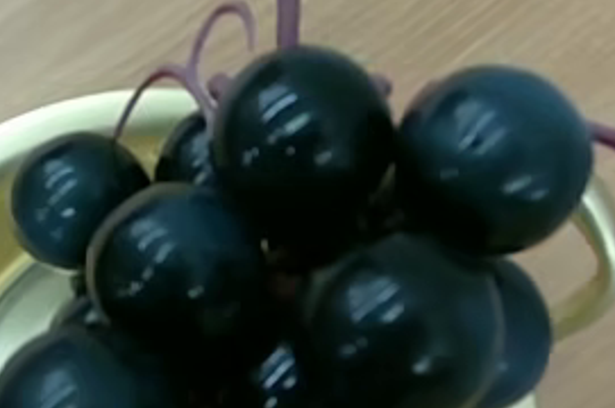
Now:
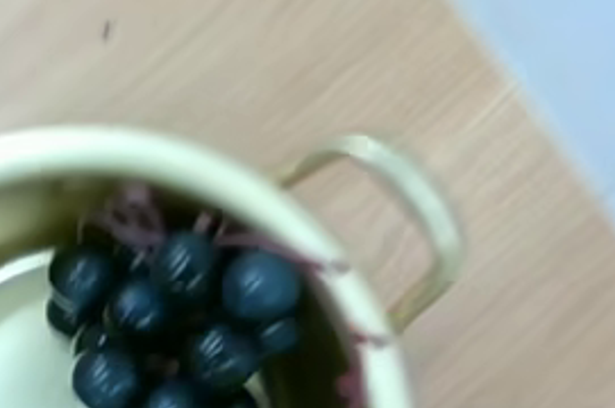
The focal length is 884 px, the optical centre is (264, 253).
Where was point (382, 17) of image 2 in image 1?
out of view
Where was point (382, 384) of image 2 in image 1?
out of view
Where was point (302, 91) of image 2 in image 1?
[436, 47]
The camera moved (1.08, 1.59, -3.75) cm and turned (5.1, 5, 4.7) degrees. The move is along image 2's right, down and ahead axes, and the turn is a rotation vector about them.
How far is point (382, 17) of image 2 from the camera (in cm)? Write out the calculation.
Match in image 1: out of view, so can't triangulate
Depth by eye: about 33.0 cm
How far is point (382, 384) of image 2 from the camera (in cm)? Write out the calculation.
Match in image 1: out of view, so can't triangulate
Depth by eye: about 23.2 cm
